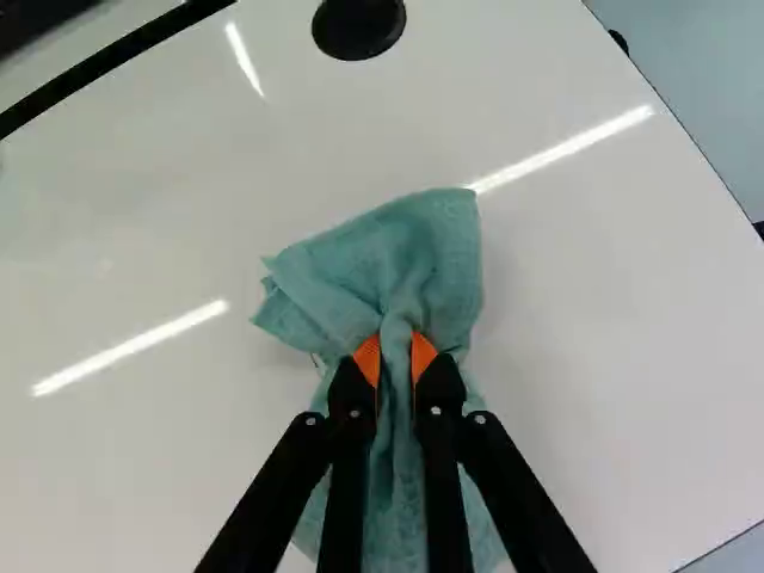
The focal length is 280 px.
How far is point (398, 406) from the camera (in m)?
0.12
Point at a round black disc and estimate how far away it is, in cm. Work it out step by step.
Position in the image: (358, 26)
Edge pixels: (312, 31), (402, 31)
Size in pixels = 402 - 312 = 90 px
Actual size ≈ 8.6 cm
Distance = focal length × actual size / size in pixels = 280 × 8.6 / 90 = 26.8 cm
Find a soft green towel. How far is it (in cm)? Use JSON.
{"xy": [439, 245], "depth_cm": 14.6}
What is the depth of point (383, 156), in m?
0.24
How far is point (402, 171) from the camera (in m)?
0.23
